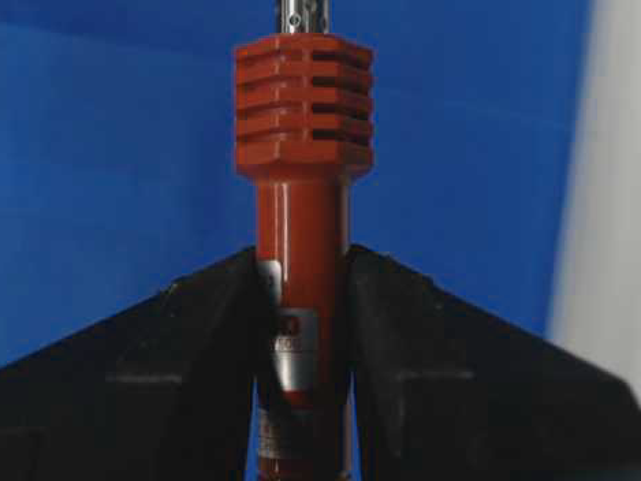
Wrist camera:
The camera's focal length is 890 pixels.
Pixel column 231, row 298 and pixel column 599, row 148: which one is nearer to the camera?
Pixel column 231, row 298.
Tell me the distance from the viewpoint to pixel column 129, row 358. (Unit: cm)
Approximately 9.2cm.
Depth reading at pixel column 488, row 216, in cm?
Approximately 26.7cm.
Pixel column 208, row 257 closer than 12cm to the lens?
Nope.
